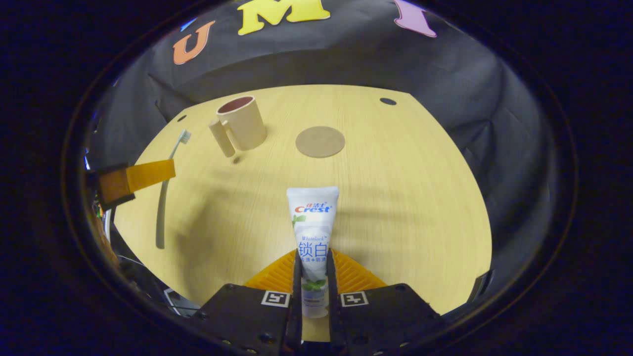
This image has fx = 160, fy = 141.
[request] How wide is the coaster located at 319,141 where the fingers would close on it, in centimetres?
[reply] Approximately 8.7 centimetres.
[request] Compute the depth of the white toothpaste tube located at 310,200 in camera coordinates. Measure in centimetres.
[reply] Approximately 14.3 centimetres.
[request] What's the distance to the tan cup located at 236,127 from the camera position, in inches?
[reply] Approximately 9.0 inches.
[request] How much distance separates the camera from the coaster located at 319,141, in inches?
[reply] Approximately 10.9 inches.
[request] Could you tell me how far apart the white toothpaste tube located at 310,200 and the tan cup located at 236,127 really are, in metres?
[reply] Approximately 0.198 metres.
